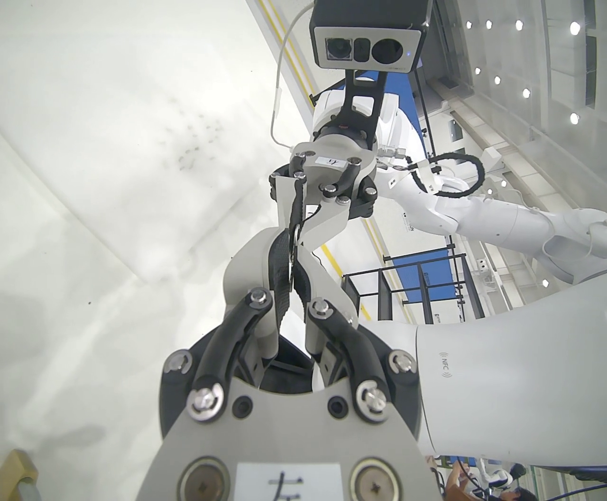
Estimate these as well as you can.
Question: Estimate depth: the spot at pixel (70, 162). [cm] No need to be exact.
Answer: About 15 centimetres

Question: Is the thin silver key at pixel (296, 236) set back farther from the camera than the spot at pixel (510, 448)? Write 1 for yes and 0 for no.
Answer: 0

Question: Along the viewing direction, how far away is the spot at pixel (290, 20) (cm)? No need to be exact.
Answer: About 218 centimetres

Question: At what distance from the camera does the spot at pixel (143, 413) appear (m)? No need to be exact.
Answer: About 0.17 metres

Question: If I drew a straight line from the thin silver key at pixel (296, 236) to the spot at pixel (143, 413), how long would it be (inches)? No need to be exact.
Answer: About 7 inches

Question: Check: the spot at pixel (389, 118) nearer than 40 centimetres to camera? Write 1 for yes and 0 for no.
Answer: 1

